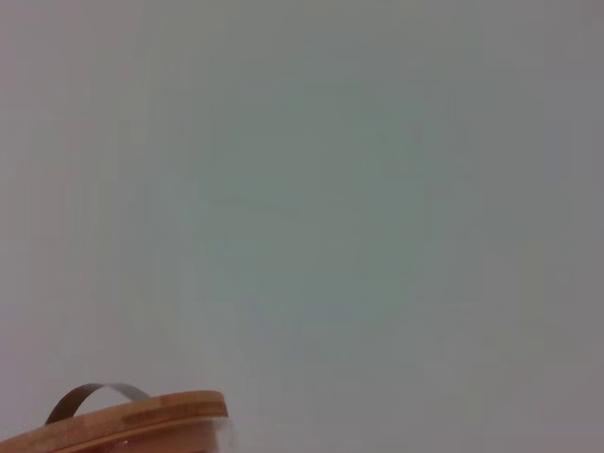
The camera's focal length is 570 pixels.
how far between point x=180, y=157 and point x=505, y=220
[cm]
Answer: Roughly 24.3 cm.
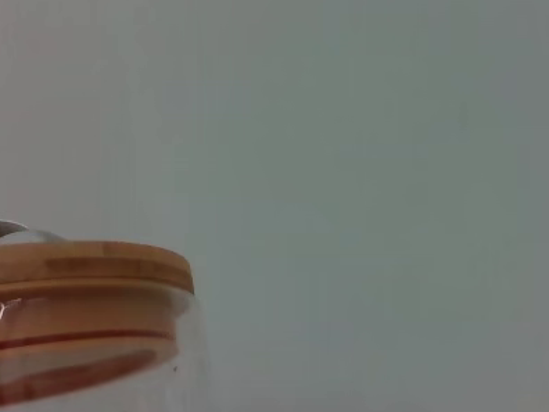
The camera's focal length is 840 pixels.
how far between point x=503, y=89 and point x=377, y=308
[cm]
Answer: Roughly 12.1 cm.
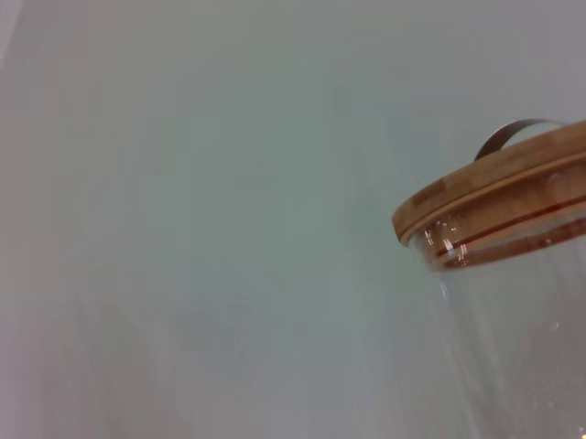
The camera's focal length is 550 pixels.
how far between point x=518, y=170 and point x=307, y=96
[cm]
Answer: Roughly 23.3 cm.
